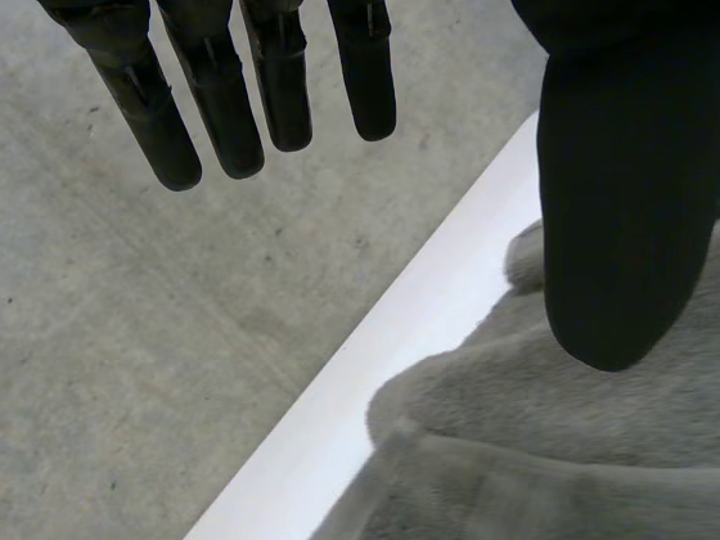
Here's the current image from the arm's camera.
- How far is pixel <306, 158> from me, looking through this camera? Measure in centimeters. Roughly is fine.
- 71 cm
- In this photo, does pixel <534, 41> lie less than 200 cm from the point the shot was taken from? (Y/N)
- Y
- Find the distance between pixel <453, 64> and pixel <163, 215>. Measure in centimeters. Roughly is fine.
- 54 cm
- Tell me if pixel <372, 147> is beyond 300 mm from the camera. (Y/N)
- Y
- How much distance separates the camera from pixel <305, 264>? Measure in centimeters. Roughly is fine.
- 69 cm
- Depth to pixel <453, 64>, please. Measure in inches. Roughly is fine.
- 34 in
